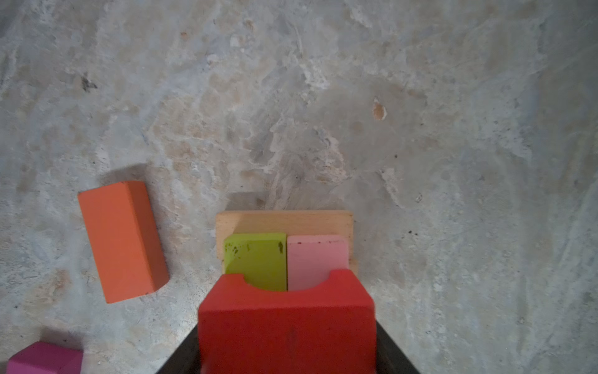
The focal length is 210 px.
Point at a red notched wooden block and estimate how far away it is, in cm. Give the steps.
Position in the image: (308, 330)
Edge pixels: (198, 321), (375, 321)
Size in the image = 375 - 198 = 177 px
True size: about 5.9 cm
Distance from the camera = focal length * true size / size in the image = 210 * 5.9 / 177 = 7.0 cm
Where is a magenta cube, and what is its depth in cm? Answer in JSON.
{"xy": [44, 357], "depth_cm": 12.5}
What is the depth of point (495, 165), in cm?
12.5
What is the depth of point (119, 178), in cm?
12.9
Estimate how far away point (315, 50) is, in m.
0.123
